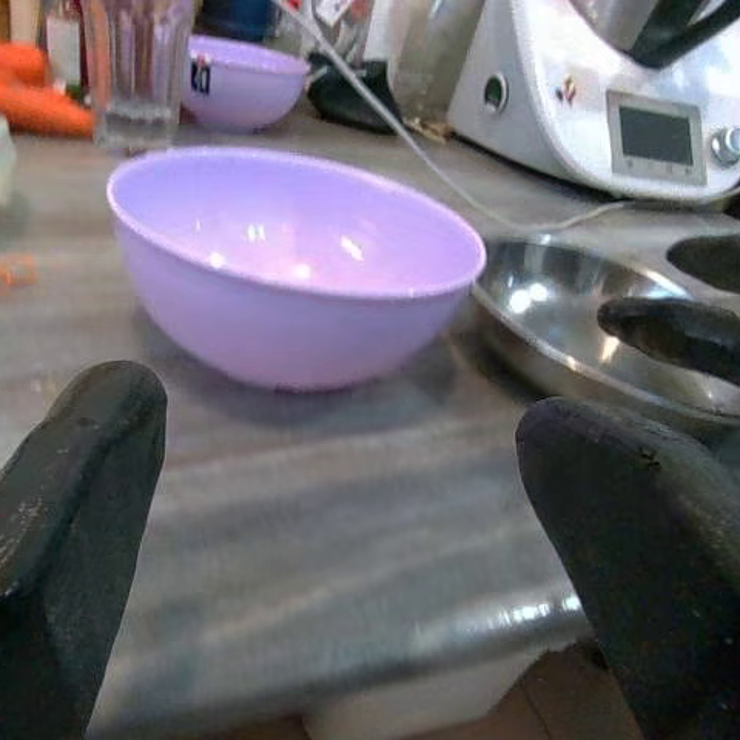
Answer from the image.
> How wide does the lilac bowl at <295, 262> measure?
0.119 m
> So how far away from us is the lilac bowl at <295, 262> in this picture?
0.298 m
